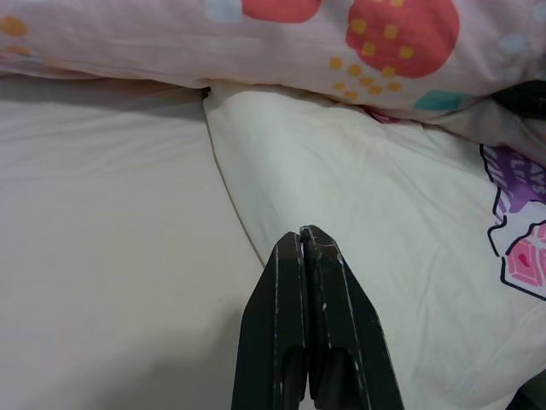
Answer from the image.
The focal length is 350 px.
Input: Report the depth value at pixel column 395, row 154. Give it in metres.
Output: Somewhere near 0.269 m.
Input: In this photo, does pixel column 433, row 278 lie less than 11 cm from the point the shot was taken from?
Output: nope
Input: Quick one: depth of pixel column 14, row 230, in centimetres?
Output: Roughly 25.8 cm from the viewpoint.
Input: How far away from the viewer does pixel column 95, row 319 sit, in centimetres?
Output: Roughly 22.6 cm from the viewpoint.
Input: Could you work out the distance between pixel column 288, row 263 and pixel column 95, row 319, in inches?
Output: The distance is about 7.6 in.
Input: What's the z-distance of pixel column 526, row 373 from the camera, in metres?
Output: I'd estimate 0.231 m.
